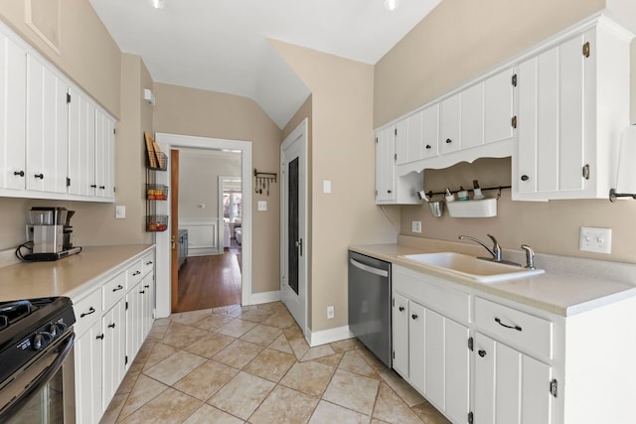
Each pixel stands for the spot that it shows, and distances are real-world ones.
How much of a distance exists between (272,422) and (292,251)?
1.76 metres

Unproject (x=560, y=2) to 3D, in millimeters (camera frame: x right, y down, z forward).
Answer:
(1211, -1045, 1297)

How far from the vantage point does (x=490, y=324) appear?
1.24 m

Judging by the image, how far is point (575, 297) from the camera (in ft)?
3.43

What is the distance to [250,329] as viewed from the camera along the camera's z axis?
9.17ft

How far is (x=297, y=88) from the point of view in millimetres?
2605

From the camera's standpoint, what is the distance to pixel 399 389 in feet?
6.12

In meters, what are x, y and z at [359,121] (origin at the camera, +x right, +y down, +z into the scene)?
(0.42, -0.93, 2.67)

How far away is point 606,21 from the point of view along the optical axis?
1150mm

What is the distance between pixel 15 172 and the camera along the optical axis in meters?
1.30

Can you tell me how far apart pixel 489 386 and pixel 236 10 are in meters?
2.93

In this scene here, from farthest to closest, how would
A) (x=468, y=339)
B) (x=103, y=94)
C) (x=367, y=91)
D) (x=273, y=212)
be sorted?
1. (x=273, y=212)
2. (x=367, y=91)
3. (x=103, y=94)
4. (x=468, y=339)

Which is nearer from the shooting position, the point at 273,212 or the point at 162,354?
the point at 162,354

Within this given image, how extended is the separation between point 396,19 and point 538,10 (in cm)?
106

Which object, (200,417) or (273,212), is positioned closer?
(200,417)

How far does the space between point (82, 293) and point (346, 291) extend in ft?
6.57

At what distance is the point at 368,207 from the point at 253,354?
1.76m

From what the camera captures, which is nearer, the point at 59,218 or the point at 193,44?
the point at 59,218

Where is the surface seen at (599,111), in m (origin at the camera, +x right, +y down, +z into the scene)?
(1.24, -0.44, 1.15)

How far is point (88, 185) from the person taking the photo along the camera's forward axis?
203 centimetres

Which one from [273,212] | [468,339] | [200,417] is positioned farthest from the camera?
[273,212]

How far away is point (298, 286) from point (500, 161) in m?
2.19

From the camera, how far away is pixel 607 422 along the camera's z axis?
108 centimetres
